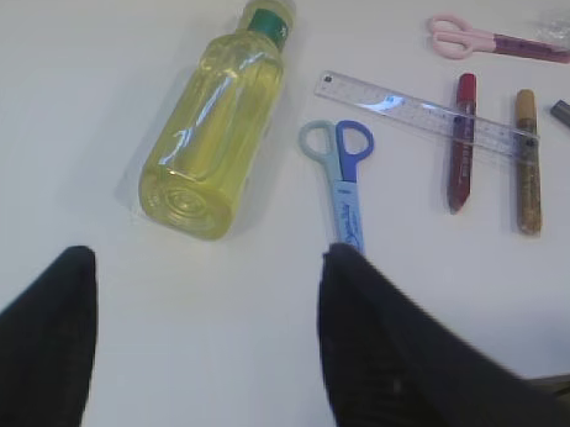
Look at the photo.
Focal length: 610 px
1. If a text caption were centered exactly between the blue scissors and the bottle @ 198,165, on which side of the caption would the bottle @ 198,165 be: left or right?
left
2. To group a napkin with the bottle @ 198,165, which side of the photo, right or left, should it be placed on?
left
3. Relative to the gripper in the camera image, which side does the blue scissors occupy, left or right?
right
